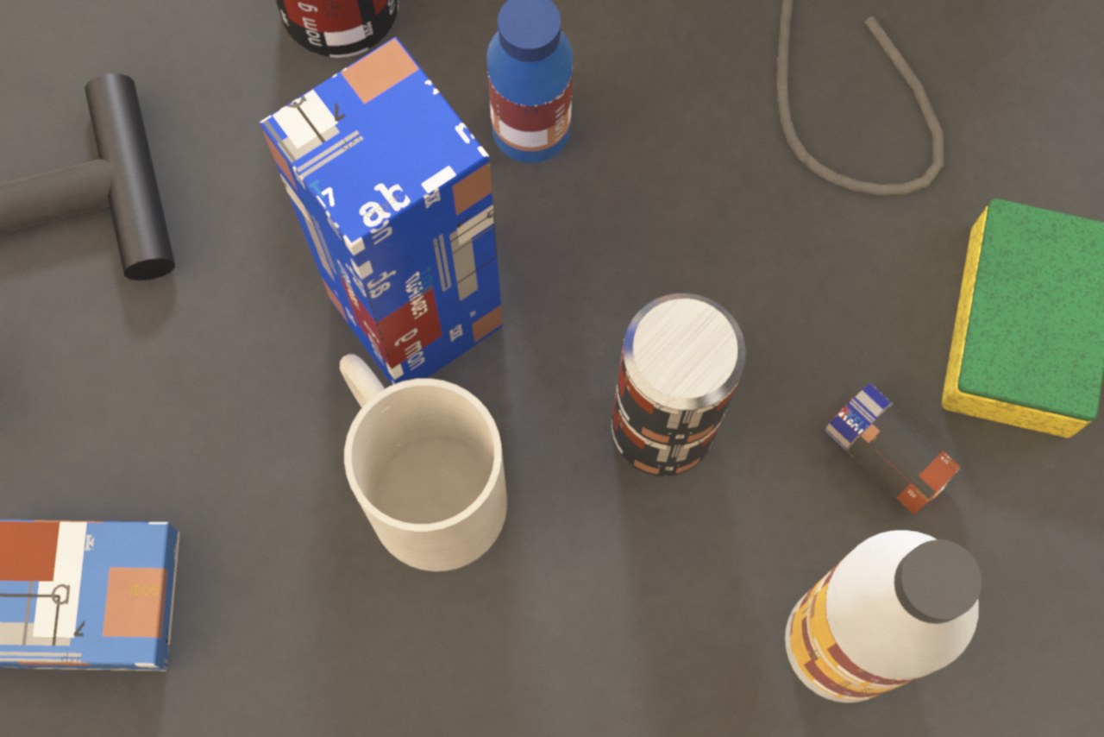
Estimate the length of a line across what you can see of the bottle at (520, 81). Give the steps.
Actual size ≈ 4.1 cm
Endpoints: (488, 81), (571, 81)
Size in the image = 571 − 488 = 83 px
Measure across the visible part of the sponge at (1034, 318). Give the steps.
Actual size ≈ 11.1 cm
Endpoints: (1016, 426), (1053, 211)
Size in the image = √((1053 − 1016)² + (426 − 211)²) = 218 px
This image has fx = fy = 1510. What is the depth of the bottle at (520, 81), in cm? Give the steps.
Distance = focal length × actual size ÷ size in the image = 1510 × 4.1 ÷ 83 = 74.6 cm
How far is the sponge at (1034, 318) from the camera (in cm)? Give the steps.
Distance = focal length × actual size ÷ size in the image = 1510 × 11.1 ÷ 218 = 76.9 cm
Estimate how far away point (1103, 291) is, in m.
0.761
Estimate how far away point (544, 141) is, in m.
0.800
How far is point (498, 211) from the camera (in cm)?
81.4
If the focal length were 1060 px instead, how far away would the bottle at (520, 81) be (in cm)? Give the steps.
Distance = focal length × actual size ÷ size in the image = 1060 × 4.1 ÷ 83 = 52.4 cm
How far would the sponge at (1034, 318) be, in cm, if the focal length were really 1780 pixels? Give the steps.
Distance = focal length × actual size ÷ size in the image = 1780 × 11.1 ÷ 218 = 90.6 cm
